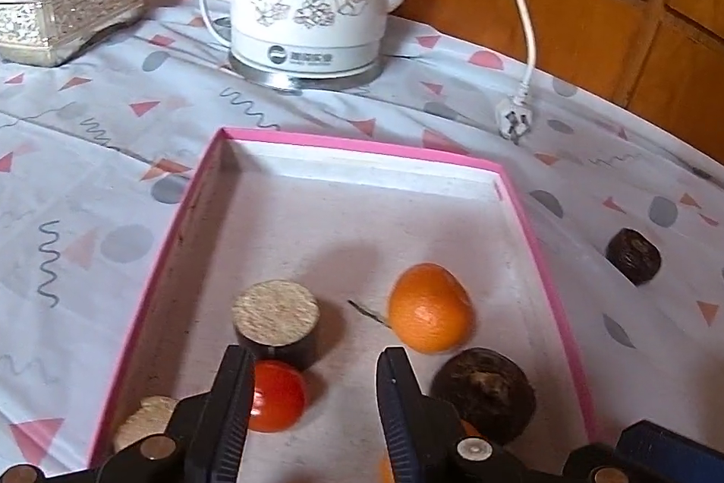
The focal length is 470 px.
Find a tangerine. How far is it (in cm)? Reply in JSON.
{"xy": [429, 307], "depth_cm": 19.0}
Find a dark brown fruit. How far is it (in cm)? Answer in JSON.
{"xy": [491, 386], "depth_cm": 16.8}
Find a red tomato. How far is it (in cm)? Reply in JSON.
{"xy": [277, 396], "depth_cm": 16.6}
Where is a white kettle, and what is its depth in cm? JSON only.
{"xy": [308, 3], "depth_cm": 35.0}
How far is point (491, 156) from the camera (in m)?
0.33
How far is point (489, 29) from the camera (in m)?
0.46
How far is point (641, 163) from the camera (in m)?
0.39
